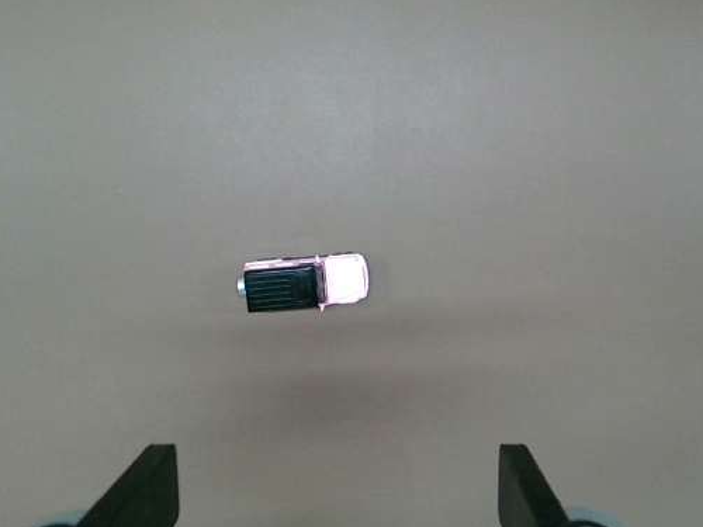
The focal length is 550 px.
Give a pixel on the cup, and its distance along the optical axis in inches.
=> Not found
Find the jeep. Give the pixel, then the depth in inches.
=> (305, 285), 21.4 in
